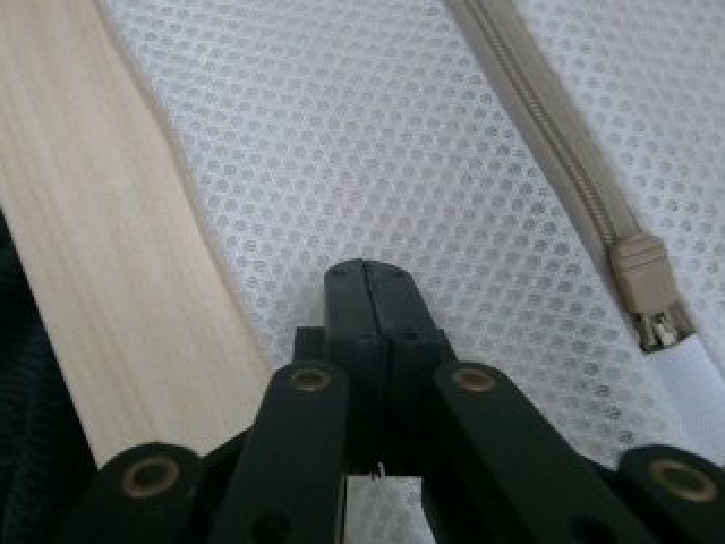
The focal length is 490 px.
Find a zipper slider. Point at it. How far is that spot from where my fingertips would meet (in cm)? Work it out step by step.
Where the fingertips would meet: pixel (359, 300), depth ≈ 11.2 cm
Zipper slider: pixel (640, 264), depth ≈ 10.7 cm
Forward = object depth - fingertip depth = 10.7 - 11.2 = -0.5 cm
Right of the fingertips ≈ 6.1 cm
Down from the fingertips ≈ -0.8 cm
Straight-line distance = √(forward² + right² + down²) = √((-0.5)² + 6.1² + (-0.8)²) = 6.2 cm
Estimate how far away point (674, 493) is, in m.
0.05
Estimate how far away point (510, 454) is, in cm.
5.3
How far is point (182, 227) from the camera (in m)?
0.12
